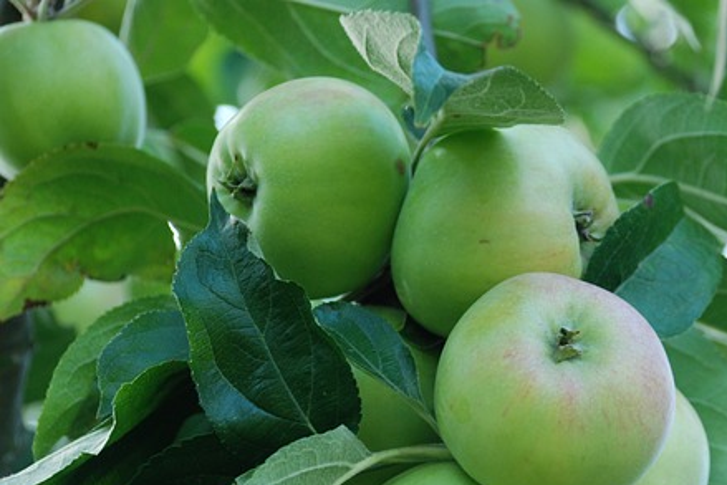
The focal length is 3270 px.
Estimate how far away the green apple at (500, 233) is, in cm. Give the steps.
Opposite edges: (397, 218), (617, 218)
Actual span ~ 6.5 cm
Span in pixels = 617 - 397 = 220 px
Depth = focal length * actual span / span in pixels = 3270 * 6.5 / 220 = 96.6 cm
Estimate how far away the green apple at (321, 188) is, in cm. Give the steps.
Opposite edges: (308, 77), (310, 299)
Actual span ~ 6.6 cm
Span in pixels = sqrt((310 - 308)**2 + (299 - 77)**2) = 222 px
Depth = focal length * actual span / span in pixels = 3270 * 6.6 / 222 = 97.2 cm
